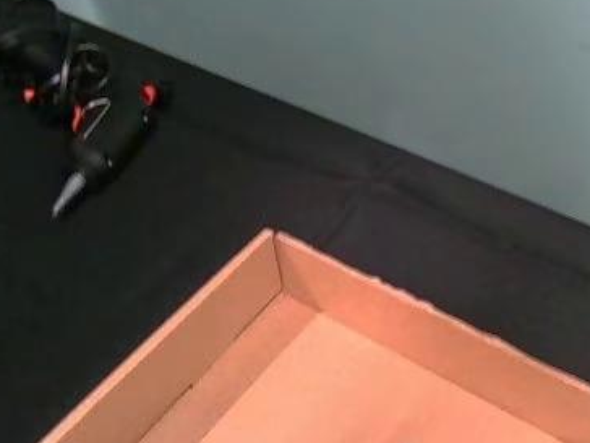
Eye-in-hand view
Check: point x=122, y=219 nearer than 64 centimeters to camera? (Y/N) Y
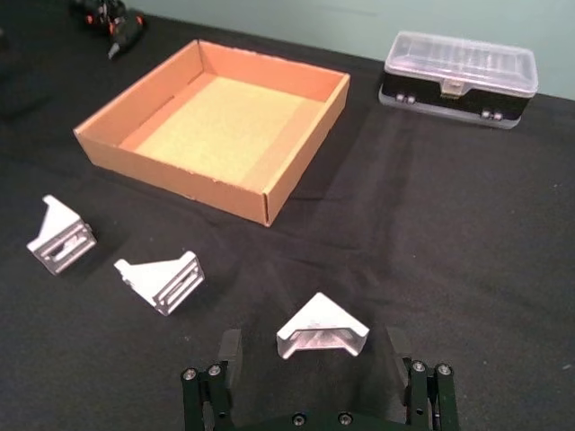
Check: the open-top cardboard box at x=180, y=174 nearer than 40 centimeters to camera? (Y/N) Y
